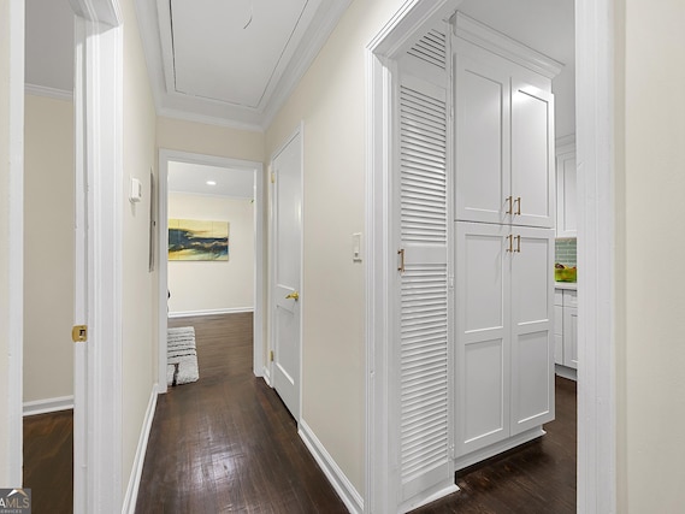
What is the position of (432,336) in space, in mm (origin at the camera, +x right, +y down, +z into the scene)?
(469, 414, 1665)

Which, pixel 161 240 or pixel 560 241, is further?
pixel 560 241

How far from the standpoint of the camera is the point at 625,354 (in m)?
0.62

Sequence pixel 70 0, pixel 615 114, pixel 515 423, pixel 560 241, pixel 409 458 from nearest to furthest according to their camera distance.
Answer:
1. pixel 615 114
2. pixel 70 0
3. pixel 409 458
4. pixel 515 423
5. pixel 560 241

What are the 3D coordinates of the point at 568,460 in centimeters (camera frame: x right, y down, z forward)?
(140, 126, 199)

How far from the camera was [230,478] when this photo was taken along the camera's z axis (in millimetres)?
1780

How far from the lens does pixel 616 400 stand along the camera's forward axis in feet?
2.05

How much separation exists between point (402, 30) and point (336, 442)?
1.99 meters

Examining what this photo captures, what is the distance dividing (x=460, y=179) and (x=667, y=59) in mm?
1248

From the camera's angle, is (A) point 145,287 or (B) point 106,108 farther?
(A) point 145,287

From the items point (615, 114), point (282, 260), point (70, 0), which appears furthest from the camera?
point (282, 260)

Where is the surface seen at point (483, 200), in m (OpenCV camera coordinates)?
(0.84, -0.34, 1.90)

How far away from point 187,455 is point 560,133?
4495 mm

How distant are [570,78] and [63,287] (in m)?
4.49

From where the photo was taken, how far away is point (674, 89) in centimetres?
56

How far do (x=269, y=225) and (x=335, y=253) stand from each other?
161 centimetres

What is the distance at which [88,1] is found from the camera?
1.09 meters

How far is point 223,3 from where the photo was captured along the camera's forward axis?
1752 mm

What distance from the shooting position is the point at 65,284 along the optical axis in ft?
8.82

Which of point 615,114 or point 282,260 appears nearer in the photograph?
point 615,114

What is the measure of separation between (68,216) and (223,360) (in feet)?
7.04

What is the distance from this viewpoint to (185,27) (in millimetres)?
1945

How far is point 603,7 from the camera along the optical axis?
63cm
